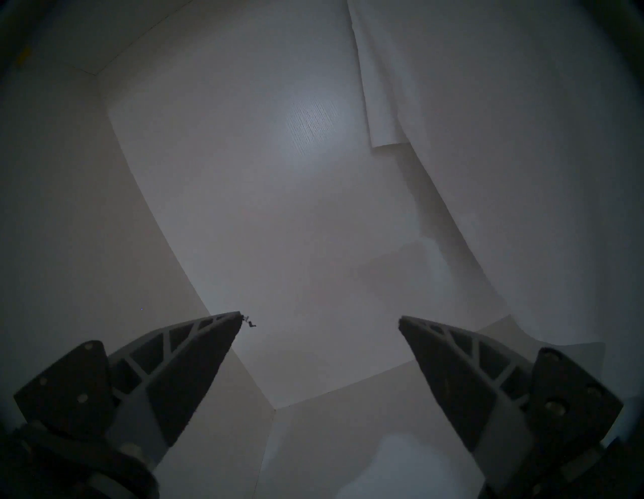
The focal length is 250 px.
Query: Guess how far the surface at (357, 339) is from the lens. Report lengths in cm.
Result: 56.0 centimeters
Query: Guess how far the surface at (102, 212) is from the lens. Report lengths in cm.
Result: 38.3 centimeters
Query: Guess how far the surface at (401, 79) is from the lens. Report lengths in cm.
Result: 42.6 centimeters
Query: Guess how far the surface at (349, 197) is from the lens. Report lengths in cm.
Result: 48.4 centimeters
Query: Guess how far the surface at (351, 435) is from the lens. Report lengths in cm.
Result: 46.7 centimeters
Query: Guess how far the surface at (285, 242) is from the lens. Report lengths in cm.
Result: 51.1 centimeters
